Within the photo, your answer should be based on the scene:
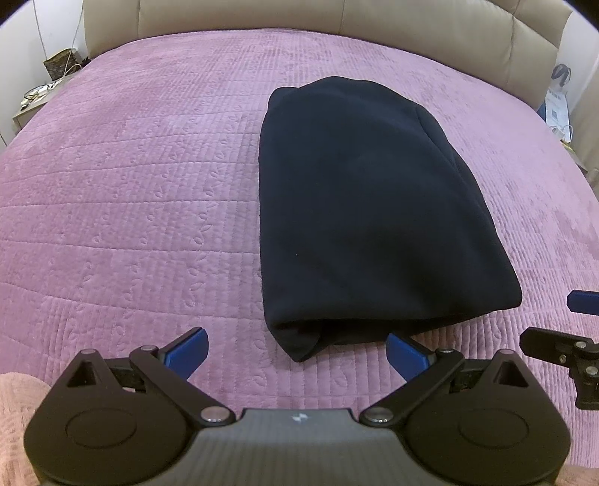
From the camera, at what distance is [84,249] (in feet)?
0.837

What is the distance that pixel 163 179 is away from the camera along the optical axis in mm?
312

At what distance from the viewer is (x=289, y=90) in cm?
29.6

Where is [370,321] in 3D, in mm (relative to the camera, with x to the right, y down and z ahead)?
(58, 44, 216)

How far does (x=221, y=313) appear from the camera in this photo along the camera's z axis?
0.784 ft

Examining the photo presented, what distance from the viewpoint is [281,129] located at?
25.7 cm

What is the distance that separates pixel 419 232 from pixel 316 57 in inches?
23.99

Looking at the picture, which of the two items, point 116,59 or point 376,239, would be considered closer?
point 376,239

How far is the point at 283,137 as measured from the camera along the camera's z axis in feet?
0.824

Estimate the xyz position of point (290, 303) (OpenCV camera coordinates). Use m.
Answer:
(-0.005, 0.025, 0.188)

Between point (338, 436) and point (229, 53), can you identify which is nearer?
point (338, 436)

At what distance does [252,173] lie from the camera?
0.325m

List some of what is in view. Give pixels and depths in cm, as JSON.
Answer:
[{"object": "dark blue garment", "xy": [374, 209], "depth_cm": 20.7}, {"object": "purple bed", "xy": [131, 187], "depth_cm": 30.3}]

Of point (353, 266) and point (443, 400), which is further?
point (353, 266)

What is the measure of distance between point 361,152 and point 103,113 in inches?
20.29

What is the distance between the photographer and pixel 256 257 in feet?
0.882

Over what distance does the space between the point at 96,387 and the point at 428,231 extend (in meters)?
0.224

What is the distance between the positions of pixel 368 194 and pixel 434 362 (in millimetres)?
155
